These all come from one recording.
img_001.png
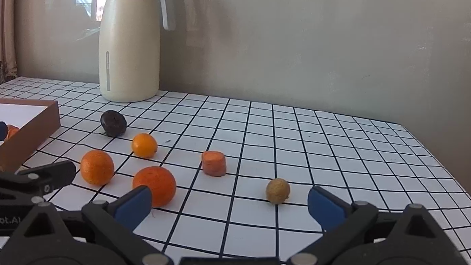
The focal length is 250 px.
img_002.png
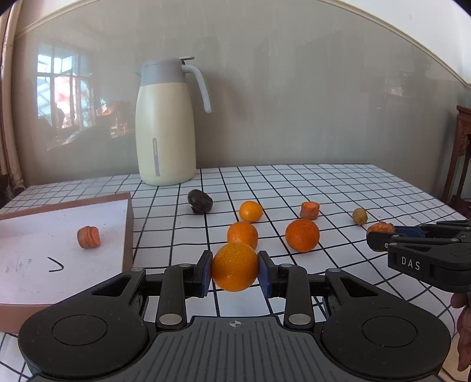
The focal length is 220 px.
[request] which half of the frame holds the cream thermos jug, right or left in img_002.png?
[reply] Left
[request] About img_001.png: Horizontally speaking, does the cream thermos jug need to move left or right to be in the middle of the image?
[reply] Right
